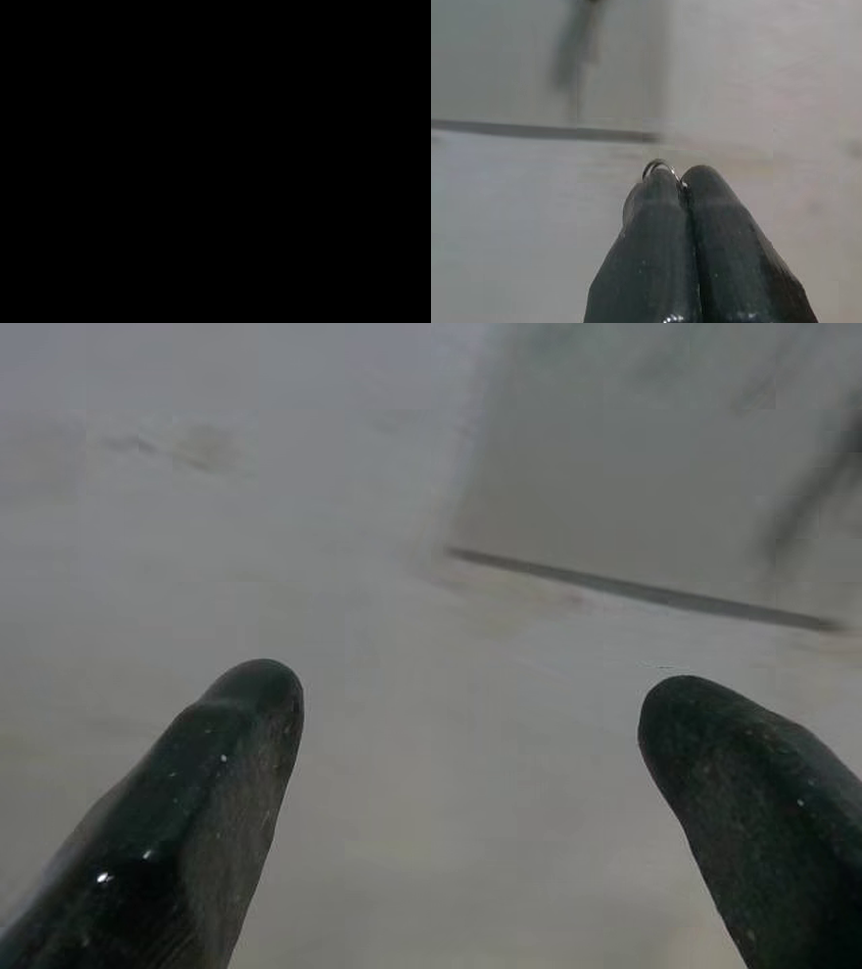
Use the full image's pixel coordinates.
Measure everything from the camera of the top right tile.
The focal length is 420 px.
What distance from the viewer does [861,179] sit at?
1.191ft

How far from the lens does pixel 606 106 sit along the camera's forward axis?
1.129ft

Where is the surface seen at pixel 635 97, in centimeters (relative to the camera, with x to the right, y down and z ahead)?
(-0.9, -5.2, 34.1)

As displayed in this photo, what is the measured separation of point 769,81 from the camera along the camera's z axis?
34.0 cm

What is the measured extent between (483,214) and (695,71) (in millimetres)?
229

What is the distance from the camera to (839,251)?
0.383 meters

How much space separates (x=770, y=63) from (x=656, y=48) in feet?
0.306

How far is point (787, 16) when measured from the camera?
32.6cm

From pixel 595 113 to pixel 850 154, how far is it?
220 mm

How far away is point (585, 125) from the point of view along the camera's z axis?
0.349m

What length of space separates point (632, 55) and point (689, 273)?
11.30 inches

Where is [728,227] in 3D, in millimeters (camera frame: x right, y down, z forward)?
(14, 11, 70)

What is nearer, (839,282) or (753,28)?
(753,28)

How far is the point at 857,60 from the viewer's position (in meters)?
0.334

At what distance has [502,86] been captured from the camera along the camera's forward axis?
0.341 metres

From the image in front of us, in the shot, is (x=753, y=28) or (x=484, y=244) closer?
(x=753, y=28)
